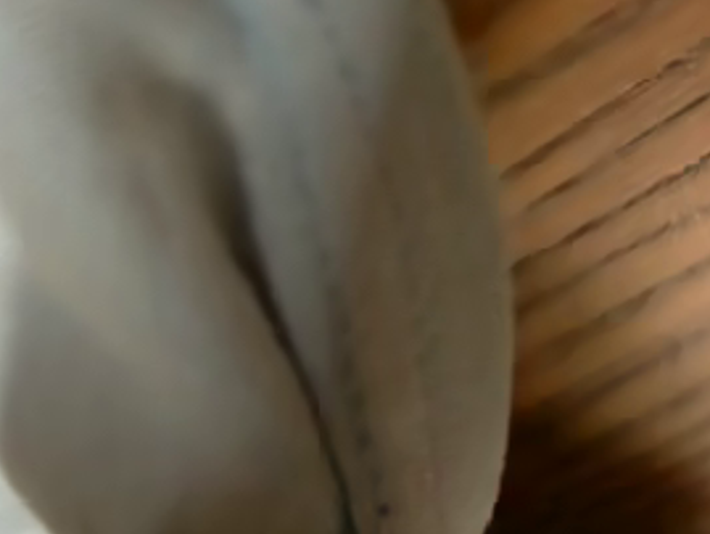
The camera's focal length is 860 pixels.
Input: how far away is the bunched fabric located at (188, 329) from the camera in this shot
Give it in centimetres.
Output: 9.7
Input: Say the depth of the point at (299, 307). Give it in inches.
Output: 3.8
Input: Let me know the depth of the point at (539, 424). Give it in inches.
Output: 4.6
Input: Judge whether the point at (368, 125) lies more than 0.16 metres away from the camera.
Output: no
